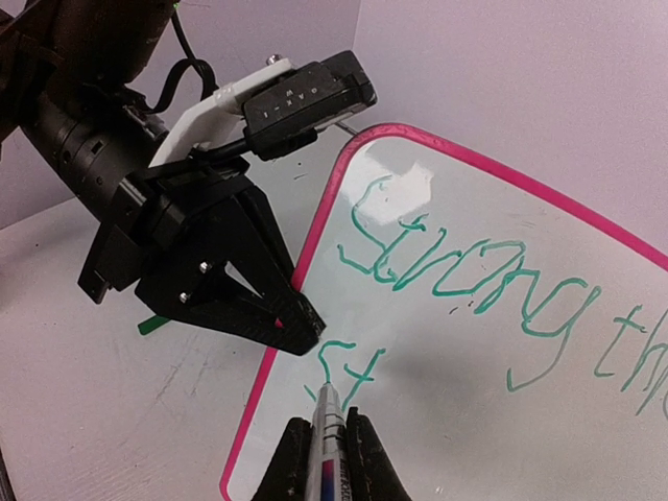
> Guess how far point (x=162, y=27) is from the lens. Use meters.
about 0.137 m
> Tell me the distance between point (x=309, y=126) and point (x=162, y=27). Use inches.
about 3.7 in
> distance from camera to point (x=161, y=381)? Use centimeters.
about 30.9 cm
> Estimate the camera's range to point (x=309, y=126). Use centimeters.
about 13.2 cm
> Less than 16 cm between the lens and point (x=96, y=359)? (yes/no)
no
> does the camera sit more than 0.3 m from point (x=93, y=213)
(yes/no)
no
